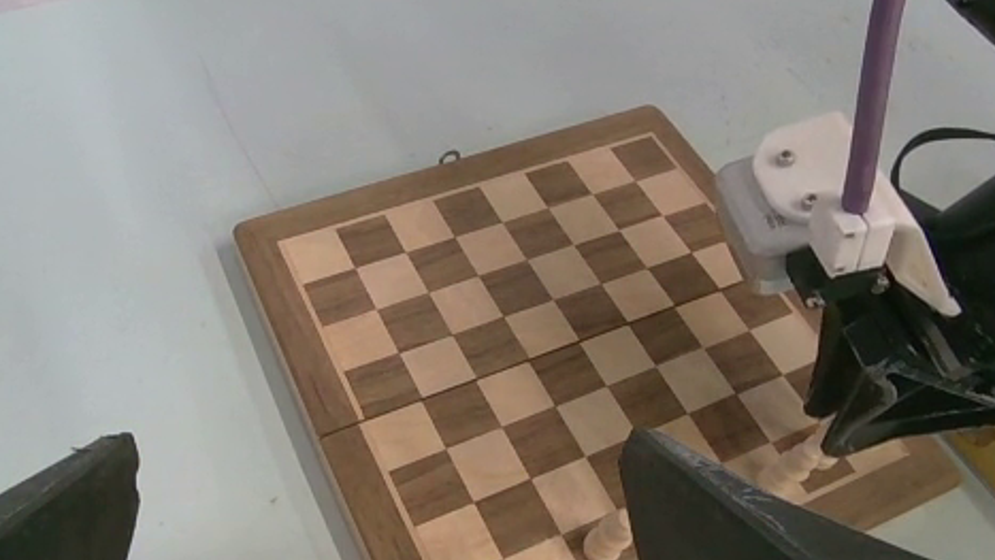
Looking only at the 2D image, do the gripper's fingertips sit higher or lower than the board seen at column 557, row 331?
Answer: Lower
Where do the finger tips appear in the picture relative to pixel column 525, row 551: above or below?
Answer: Above
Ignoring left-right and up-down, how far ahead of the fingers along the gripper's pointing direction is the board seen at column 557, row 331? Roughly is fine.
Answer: 209 mm
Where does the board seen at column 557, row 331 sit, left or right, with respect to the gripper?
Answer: Right
